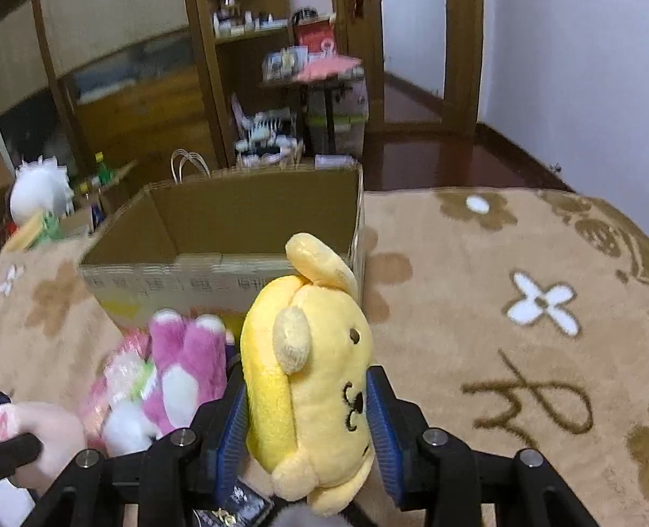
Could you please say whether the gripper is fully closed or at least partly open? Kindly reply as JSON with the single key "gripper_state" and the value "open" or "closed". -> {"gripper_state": "open"}
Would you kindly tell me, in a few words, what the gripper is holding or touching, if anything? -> A yellow plush toy.
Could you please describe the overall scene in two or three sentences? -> A robot gripper is seen over a tan, flower-patterned blanket or rug, with several soft toys and an open cardboard box nearby. In the background there are wooden furniture, a cluttered small table, a reddish-brown floor and a pale wall.
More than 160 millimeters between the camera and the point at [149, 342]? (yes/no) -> yes
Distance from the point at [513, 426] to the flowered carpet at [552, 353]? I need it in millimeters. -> 86
